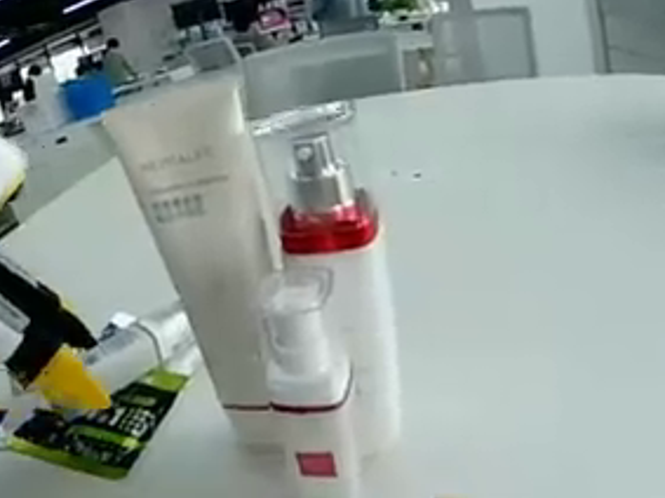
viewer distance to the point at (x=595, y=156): 548 millimetres
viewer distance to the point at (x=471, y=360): 286 millimetres
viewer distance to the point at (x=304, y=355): 156 millimetres
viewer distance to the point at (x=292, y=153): 178 millimetres
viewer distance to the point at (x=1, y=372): 355 millimetres
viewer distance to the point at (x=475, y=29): 1747 millimetres
